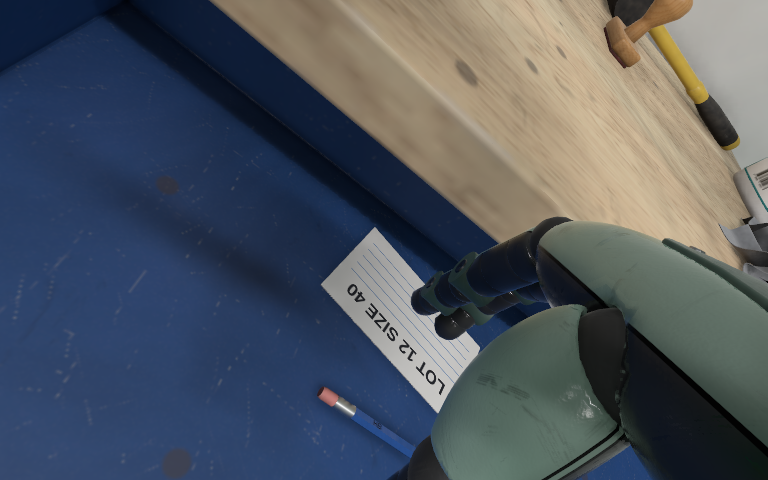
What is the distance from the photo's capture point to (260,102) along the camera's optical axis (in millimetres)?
332

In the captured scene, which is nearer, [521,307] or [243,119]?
[243,119]

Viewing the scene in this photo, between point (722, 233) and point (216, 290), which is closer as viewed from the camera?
point (216, 290)

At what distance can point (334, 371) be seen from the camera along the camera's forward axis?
274 millimetres

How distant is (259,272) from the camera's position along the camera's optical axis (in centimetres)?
27.1

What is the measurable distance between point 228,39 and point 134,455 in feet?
0.81

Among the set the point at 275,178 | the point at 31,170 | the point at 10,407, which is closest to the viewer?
the point at 10,407

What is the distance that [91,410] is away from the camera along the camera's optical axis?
0.627ft

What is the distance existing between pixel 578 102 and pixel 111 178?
0.28 metres

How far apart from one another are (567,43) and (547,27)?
0.03 m

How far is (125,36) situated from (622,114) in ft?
1.17

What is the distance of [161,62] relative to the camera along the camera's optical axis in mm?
295

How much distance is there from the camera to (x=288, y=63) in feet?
0.60

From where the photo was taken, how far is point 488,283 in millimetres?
138

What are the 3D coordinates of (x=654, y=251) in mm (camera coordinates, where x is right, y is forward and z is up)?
(47, 81, -2)

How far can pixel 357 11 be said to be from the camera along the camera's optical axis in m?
0.17

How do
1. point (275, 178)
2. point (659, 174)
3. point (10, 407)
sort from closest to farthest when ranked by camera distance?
point (10, 407) < point (275, 178) < point (659, 174)

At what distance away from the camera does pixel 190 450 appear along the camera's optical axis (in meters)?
0.21

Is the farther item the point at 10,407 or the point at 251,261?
the point at 251,261

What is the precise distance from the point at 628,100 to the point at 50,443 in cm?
45.7

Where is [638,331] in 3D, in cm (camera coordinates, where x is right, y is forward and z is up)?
(3.7, 6.7, -1.3)

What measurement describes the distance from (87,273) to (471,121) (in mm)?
185

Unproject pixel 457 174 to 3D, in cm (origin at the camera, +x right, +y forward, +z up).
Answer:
(3.2, 20.3, 2.9)
